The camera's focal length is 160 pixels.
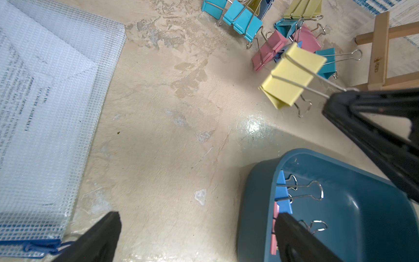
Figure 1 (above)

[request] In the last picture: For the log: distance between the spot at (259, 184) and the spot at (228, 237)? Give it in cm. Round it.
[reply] 7 cm
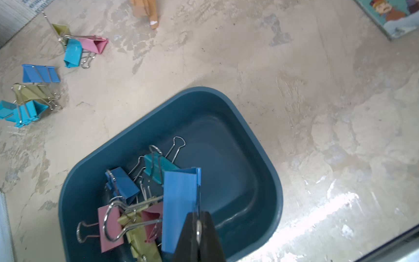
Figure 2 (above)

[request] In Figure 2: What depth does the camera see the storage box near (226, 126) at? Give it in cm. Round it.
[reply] 22 cm
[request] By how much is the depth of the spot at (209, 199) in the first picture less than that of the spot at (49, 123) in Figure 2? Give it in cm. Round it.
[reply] 9 cm
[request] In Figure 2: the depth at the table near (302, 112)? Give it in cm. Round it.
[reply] 21 cm
